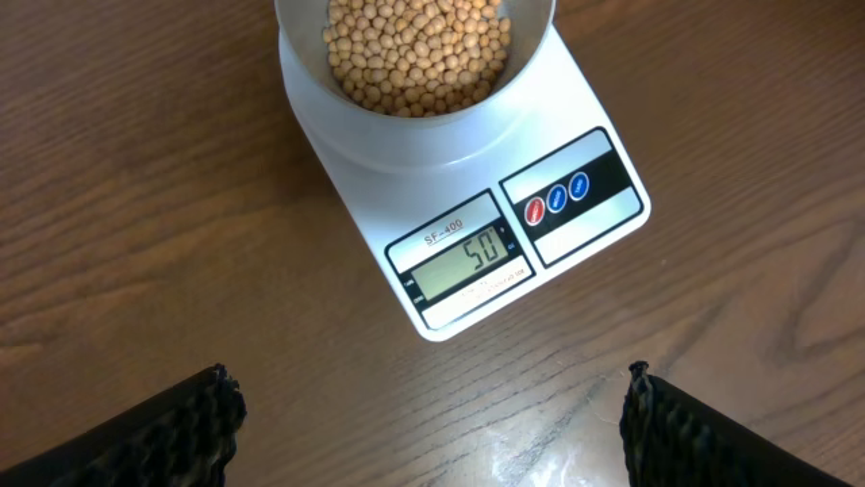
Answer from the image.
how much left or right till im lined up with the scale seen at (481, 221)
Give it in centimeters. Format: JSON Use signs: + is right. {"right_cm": 2.6}
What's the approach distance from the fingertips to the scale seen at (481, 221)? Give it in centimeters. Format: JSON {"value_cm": 15.3}
